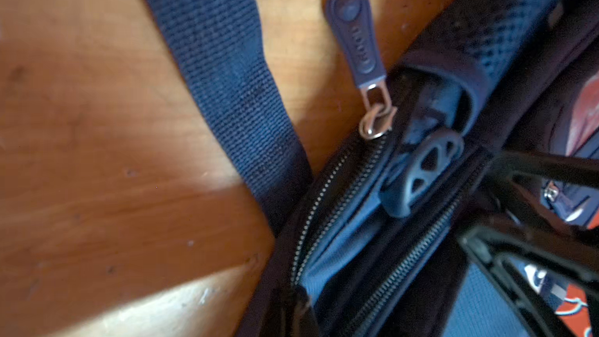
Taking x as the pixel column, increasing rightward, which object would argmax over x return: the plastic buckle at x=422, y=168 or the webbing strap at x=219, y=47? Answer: The plastic buckle
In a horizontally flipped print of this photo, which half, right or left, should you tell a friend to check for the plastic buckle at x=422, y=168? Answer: Left
